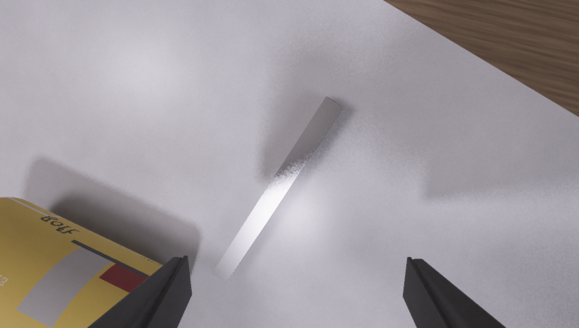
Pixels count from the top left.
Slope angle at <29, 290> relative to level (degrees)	48°
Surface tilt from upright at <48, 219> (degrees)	14°
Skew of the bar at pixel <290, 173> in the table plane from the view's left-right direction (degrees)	57°
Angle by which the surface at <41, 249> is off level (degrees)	71°
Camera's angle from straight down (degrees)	15°
